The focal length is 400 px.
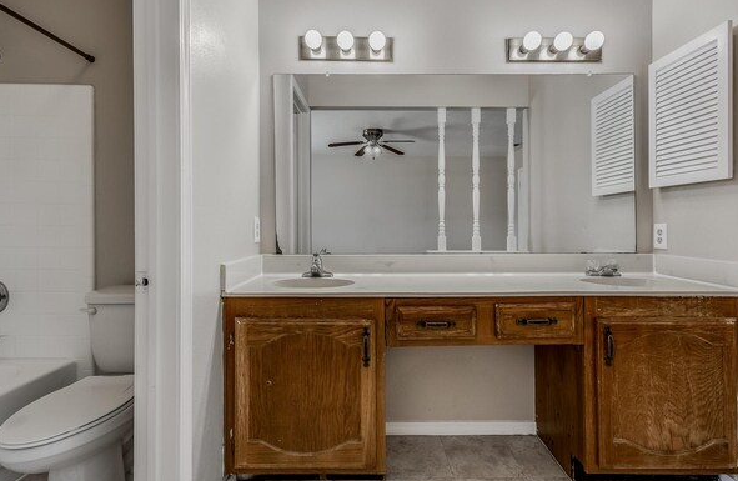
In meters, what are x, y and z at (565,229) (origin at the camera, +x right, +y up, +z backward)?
(1.06, 0.06, -2.17)

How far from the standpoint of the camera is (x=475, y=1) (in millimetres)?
2150

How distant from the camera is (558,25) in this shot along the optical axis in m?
2.16

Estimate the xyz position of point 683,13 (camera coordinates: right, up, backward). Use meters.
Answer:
(1.52, 1.10, -1.91)

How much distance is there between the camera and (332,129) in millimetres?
2146

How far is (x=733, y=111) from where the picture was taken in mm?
1639

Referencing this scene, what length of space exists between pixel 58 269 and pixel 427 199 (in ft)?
6.19

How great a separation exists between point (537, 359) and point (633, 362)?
587mm

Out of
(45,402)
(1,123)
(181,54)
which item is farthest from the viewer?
(1,123)

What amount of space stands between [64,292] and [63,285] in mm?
38

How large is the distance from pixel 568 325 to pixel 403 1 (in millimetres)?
1821

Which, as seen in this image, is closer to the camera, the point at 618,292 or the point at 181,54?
the point at 181,54

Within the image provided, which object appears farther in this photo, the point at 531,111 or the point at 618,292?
the point at 531,111

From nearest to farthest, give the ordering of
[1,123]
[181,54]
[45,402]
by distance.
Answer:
1. [181,54]
2. [45,402]
3. [1,123]

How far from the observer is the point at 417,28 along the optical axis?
2158 millimetres

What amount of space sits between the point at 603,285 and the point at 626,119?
0.95 meters

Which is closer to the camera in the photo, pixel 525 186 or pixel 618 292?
pixel 618 292

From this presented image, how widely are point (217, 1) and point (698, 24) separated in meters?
2.12

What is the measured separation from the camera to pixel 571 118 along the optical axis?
2.17m

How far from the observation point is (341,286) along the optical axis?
1827 millimetres

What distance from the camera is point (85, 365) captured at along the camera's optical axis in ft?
6.60

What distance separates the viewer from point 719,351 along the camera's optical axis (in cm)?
158

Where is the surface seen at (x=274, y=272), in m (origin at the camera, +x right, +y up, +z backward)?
(-0.51, -0.17, -2.16)
